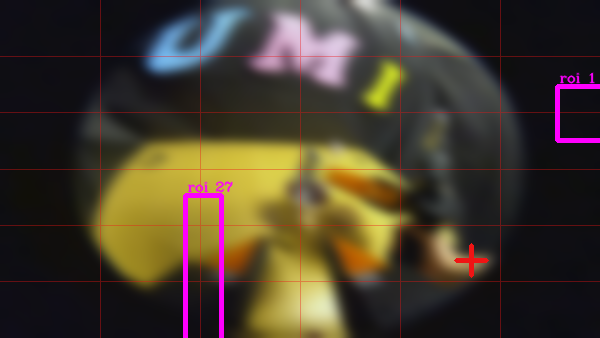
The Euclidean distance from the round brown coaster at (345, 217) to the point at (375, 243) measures 110 mm.
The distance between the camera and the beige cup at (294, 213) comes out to 227 mm.
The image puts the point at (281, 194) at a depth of 360 mm.
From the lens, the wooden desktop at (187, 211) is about 239 mm away.
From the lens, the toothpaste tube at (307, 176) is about 237 mm away.
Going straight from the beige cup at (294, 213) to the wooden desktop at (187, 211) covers 223 mm.
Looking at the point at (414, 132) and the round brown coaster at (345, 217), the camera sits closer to the round brown coaster at (345, 217).
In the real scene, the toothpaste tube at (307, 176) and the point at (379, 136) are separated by 711 mm, point to point.
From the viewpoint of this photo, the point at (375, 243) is 278 mm away.
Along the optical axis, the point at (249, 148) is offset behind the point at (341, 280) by 459 mm.
